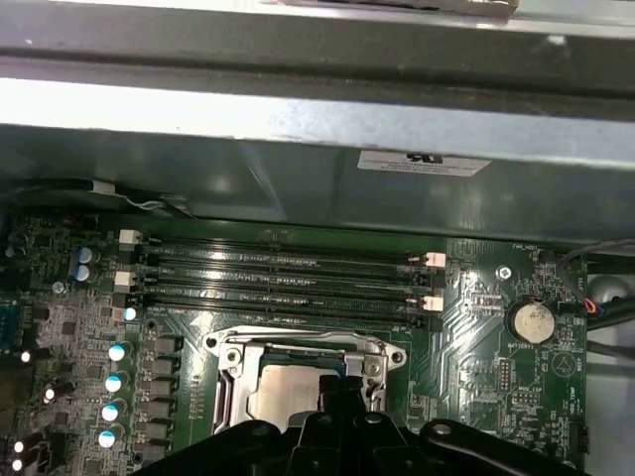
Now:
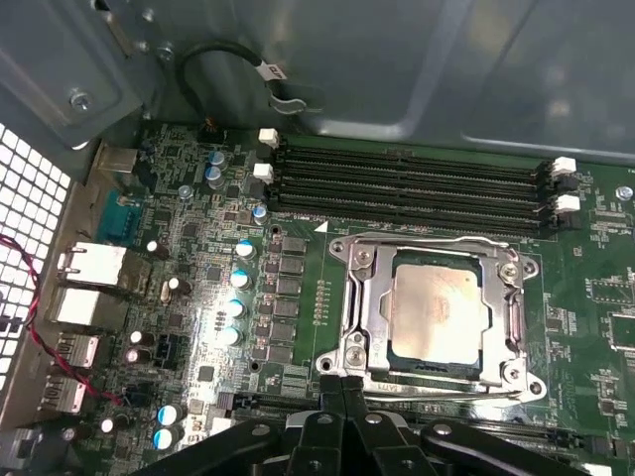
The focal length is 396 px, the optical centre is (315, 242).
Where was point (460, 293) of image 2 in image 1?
hidden
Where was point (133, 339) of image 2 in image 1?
[17, 449]
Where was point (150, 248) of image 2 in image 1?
[25, 359]
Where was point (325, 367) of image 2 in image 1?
hidden
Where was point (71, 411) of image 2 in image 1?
out of view
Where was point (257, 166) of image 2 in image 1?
[118, 274]
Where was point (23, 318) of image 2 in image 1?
out of view
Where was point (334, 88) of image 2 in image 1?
[186, 194]
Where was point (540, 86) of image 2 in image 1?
[389, 208]
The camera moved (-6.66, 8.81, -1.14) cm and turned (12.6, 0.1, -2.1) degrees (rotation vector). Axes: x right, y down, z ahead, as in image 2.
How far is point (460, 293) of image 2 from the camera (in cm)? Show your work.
In image 1: hidden, so can't triangulate
Depth by eye ≈ 18.0 cm
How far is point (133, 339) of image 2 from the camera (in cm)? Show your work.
In image 1: (17, 449)
Lens distortion: small
With the camera's turn undone = (17, 449) rotated by (-12.6, -0.1, 2.1) degrees = (-41, 563)
Parallax in y = 563 - 339 = 224 px
Pixels from centre = 563 - 242 = 321 px
Depth = (focal length × move down - pixels from centre × move ahead) / parallax = (396 × 8.81 - 321 × (-1.14)) / 224 = (3488.76 - (-365.94)) / 224 = 3854.7 / 224 = 17.2 cm
